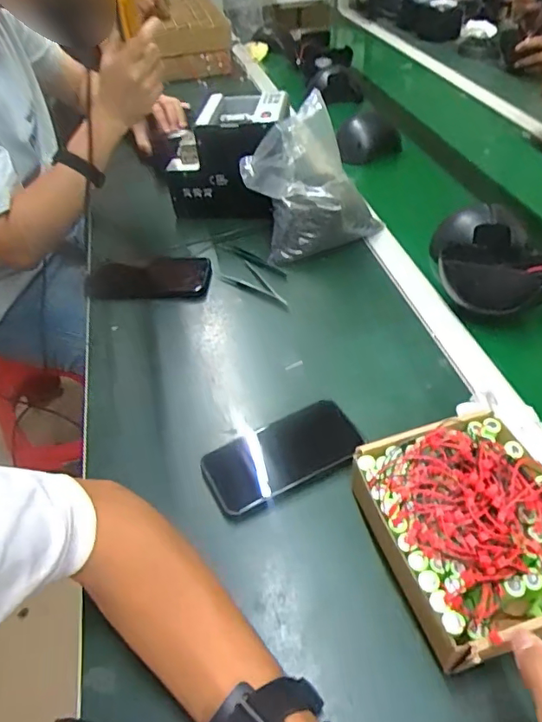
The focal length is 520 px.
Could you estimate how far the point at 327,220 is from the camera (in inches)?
27.27

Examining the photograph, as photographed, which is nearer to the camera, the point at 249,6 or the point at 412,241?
the point at 412,241

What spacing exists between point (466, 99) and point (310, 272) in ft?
3.586

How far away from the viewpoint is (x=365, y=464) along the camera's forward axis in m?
0.426

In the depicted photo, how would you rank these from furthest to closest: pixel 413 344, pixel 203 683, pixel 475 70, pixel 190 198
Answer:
pixel 475 70 → pixel 190 198 → pixel 413 344 → pixel 203 683

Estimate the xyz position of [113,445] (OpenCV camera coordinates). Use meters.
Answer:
(-0.181, 0.097, 0.601)

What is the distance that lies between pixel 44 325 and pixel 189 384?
1.699 feet

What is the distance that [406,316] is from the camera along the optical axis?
24.66 inches

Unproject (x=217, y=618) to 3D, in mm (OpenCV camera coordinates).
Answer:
(-35, 168, 341)

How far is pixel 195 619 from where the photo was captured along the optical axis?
0.336m

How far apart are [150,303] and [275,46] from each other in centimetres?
113.9

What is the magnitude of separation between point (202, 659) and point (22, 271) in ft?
2.730

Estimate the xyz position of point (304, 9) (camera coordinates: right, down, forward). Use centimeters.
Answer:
(13.6, -143.5, 213.0)

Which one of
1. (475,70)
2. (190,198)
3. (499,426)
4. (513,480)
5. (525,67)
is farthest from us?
(475,70)

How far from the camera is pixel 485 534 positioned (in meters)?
0.354

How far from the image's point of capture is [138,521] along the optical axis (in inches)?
14.95

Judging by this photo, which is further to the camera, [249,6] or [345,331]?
[249,6]

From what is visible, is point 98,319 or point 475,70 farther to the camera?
point 475,70

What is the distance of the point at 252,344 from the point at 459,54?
1.289 meters

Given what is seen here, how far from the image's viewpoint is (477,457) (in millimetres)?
404

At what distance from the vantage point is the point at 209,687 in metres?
0.325

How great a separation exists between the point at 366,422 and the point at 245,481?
14.1 centimetres

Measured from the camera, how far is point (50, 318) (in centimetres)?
95.6
